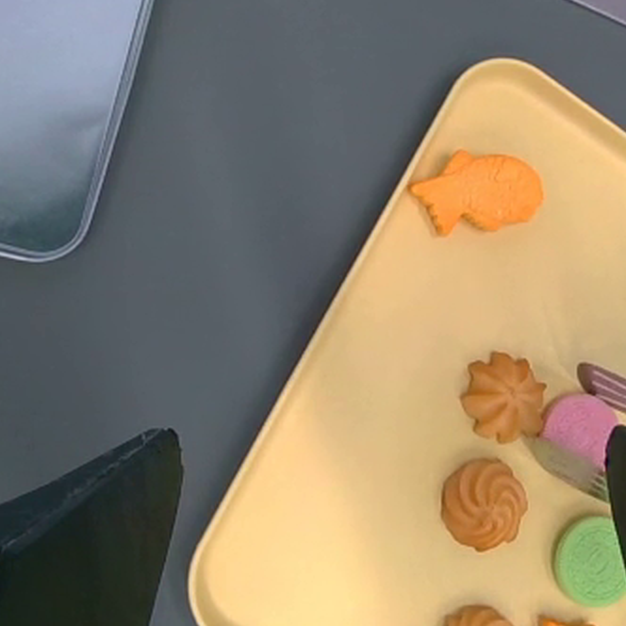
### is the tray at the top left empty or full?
the part of it in view is empty.

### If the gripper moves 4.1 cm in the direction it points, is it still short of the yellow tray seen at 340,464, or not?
Yep.

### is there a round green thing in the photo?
yes, there is.

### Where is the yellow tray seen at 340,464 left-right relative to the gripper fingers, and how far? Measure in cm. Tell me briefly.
2.3 cm to the left, roughly.

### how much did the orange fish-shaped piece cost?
i can't tell its price from a photo.

